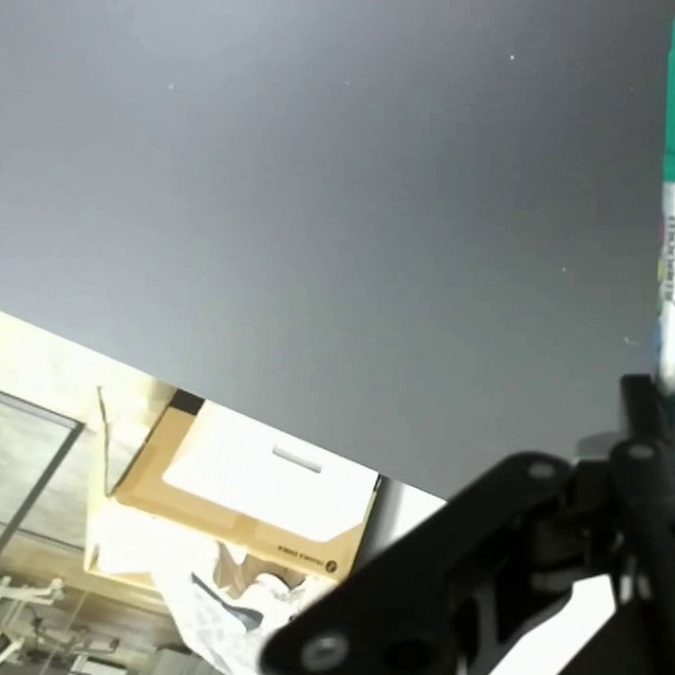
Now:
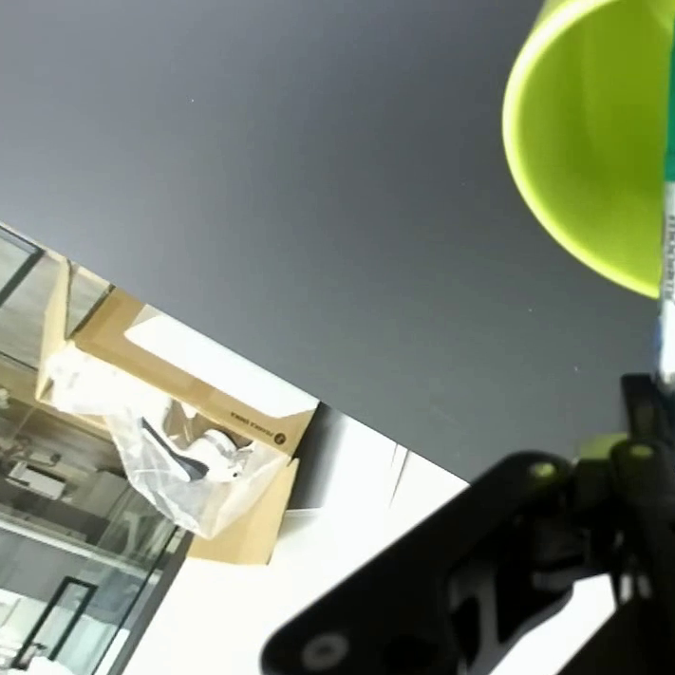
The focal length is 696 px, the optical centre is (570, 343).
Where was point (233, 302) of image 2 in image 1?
[247, 345]
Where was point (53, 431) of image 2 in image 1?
[109, 614]
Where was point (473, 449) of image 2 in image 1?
hidden
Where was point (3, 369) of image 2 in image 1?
[55, 557]
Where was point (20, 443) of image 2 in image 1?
[78, 634]
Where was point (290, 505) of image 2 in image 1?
hidden
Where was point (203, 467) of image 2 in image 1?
[258, 615]
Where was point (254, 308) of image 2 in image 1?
[271, 346]
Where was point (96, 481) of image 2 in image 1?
[156, 661]
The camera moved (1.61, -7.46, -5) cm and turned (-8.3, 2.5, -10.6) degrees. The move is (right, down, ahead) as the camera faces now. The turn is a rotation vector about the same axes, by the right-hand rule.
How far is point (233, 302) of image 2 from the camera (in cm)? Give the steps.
In image 1: (247, 345)
Lens distortion: small
Corrected for the turn = (247, 345) rotated by (8.3, -2.5, 10.6) degrees = (219, 178)
Shift in y = 178 - 302 = -124 px
Pixels from centre = 178 - 343 = -165 px
Depth = (focal length × move down - pixels from centre × move ahead) / shift = (696 × (-7.46) - (-165) × (-5)) / (-124) = (-5192.16 - 825) / (-124) = -6017.16 / (-124) = 48.5 cm
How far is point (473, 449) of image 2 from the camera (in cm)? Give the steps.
In image 1: hidden, so can't triangulate
Estimated depth ≈ 60.6 cm
